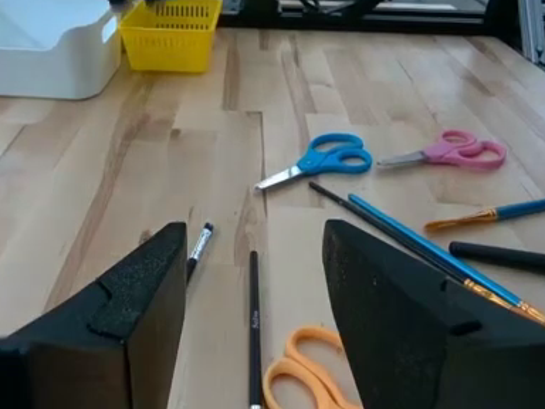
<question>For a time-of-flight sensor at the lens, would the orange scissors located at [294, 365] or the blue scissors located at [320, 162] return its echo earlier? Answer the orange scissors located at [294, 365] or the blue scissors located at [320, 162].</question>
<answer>the orange scissors</answer>
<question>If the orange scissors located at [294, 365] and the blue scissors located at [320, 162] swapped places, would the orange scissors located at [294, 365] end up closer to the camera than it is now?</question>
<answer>no</answer>
